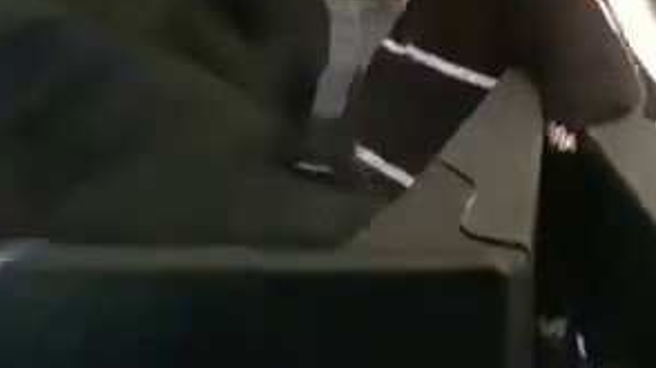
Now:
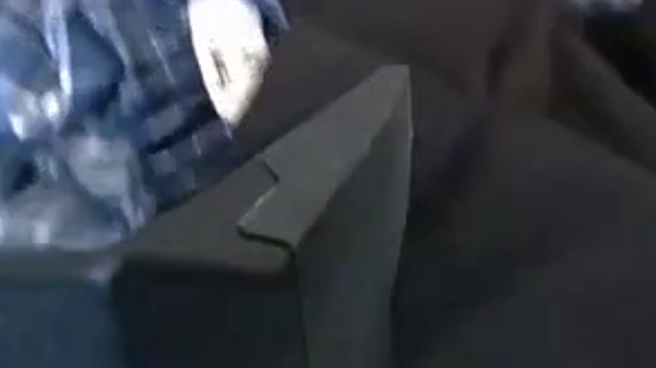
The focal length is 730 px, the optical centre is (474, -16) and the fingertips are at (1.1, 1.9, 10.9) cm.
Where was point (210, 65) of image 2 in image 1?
out of view
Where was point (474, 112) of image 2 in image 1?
[112, 45]
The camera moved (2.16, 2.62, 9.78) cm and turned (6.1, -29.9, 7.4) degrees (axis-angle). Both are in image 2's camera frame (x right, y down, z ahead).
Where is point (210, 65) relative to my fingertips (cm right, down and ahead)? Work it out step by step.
Match in image 1: out of view, so can't triangulate
Depth ≈ 29.0 cm
Right of the camera = (x − centre x) × depth / focal length = (210 − 474) × 29.0 / 730 = -10.5 cm
Down from the camera = (y − centre y) × depth / focal length = (65 − (-16)) × 29.0 / 730 = 3.2 cm
Offset = (right, down, depth) − fingertips = (-10.5, 3.2, 29.0) − (1.1, 1.9, 10.9) = (-11.6, 1.3, 18.1) cm
Would closing now pinch that exact spot? no
